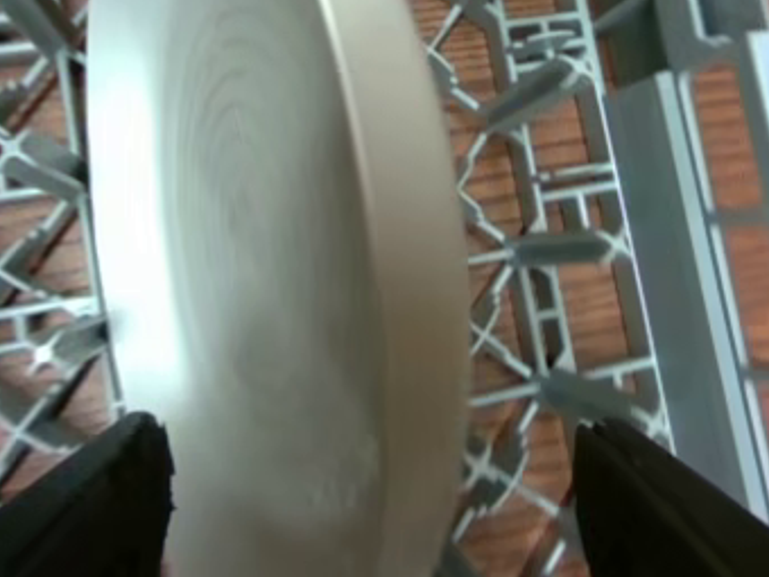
the plate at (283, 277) left/right of gripper:
left
the plate z-depth:
16.4 cm
